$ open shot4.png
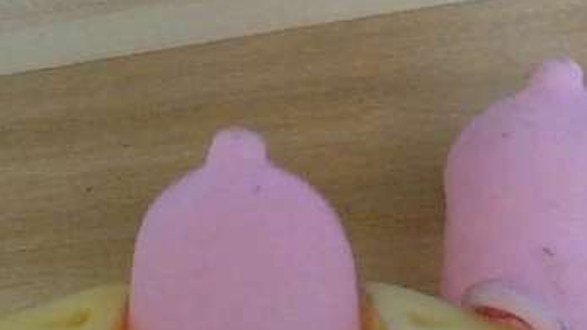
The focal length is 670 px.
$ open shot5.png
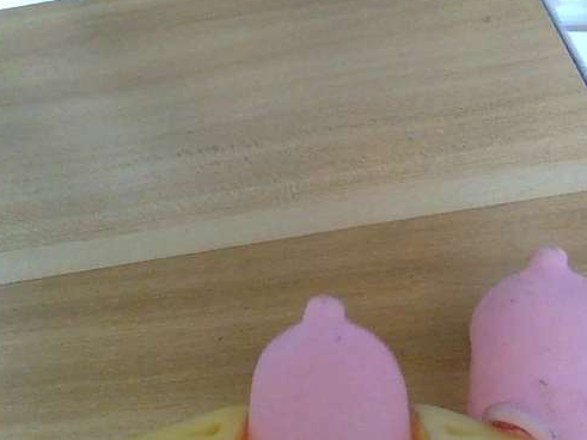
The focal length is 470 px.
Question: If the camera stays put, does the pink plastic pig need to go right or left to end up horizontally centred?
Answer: left

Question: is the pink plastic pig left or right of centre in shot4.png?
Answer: right

